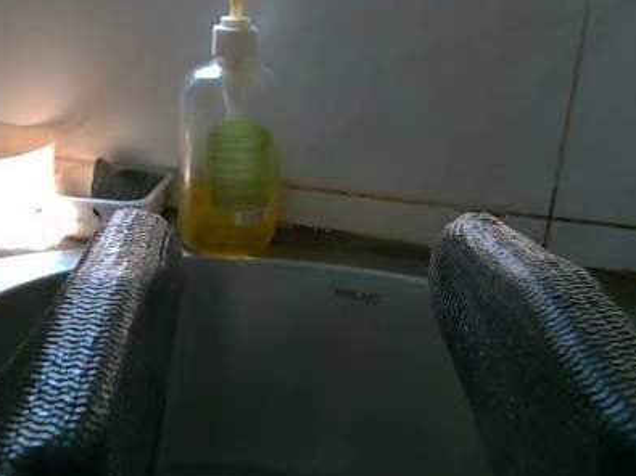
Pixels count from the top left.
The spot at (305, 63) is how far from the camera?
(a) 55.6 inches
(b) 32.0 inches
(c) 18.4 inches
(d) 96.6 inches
(c) 18.4 inches
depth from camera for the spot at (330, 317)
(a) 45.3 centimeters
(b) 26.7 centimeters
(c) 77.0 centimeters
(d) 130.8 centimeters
(a) 45.3 centimeters
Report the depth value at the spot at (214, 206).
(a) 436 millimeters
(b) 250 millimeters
(a) 436 millimeters
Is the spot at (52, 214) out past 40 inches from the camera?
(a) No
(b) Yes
(a) No
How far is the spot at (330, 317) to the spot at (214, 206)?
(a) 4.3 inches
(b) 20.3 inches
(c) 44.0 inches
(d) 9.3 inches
(a) 4.3 inches
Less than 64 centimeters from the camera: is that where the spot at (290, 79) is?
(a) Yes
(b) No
(a) Yes
